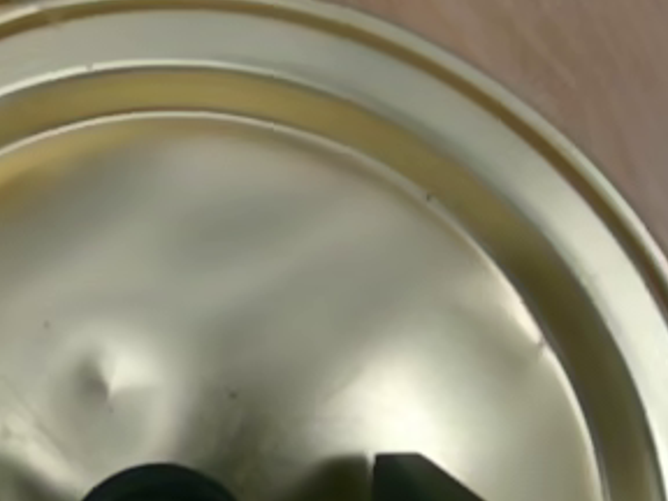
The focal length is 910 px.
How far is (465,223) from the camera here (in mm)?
148

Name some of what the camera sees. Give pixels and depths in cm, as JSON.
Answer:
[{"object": "dented gold metal lid", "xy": [223, 253], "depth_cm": 14.7}]

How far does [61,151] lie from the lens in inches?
5.74

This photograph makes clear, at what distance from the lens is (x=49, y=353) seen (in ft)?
0.47

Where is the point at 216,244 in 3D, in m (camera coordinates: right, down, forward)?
(-0.019, -0.001, 0.147)

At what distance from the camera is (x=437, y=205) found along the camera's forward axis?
0.15 meters

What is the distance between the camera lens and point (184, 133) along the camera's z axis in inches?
5.80

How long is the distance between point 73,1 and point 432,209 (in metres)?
0.07

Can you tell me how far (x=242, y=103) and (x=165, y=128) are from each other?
0.044 feet

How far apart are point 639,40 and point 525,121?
0.278 ft

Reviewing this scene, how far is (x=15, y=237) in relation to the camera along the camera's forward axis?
0.14 m

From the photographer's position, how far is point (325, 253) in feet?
0.49

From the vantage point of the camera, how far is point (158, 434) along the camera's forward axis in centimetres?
14.4

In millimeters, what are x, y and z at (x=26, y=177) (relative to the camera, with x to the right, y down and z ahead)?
(-51, -12, 145)
